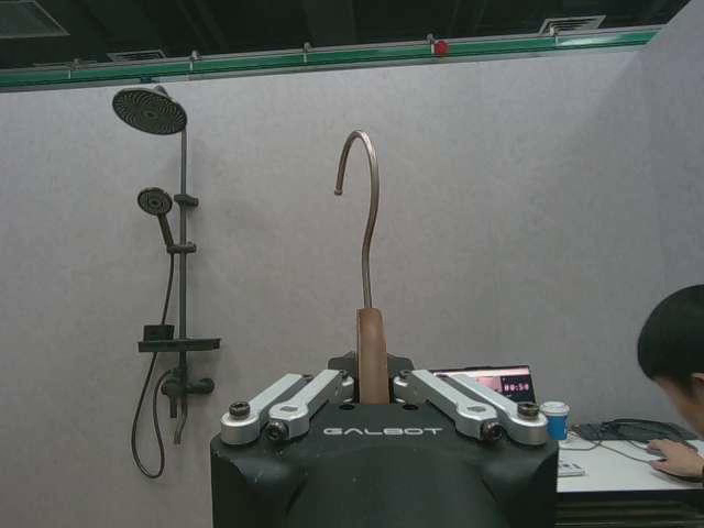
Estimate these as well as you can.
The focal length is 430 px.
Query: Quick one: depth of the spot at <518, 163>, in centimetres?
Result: 167.0
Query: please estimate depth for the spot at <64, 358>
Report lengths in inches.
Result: 66.3
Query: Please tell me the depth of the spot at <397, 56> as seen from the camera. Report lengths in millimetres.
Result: 3548
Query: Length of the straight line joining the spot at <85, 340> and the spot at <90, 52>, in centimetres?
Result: 362.2
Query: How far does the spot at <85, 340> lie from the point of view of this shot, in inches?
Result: 66.5
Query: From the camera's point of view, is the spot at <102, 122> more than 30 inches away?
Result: Yes.
